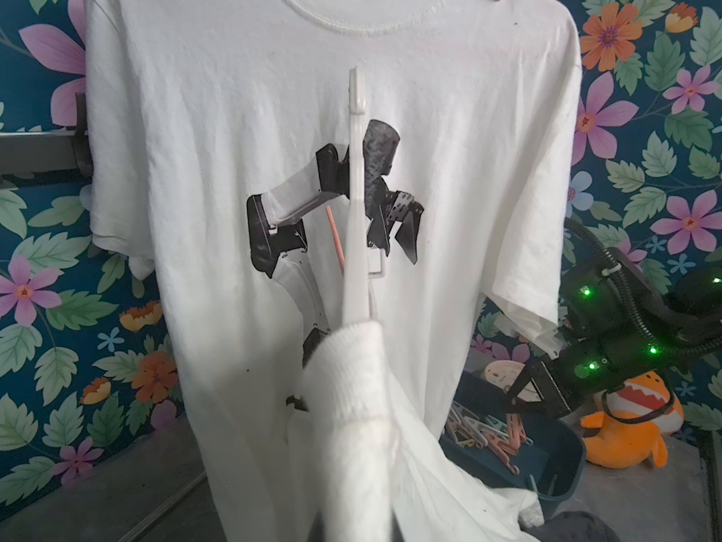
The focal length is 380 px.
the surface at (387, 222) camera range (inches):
15.4
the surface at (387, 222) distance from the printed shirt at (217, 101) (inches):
7.3
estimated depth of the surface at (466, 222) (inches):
15.5
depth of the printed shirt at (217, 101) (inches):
14.0
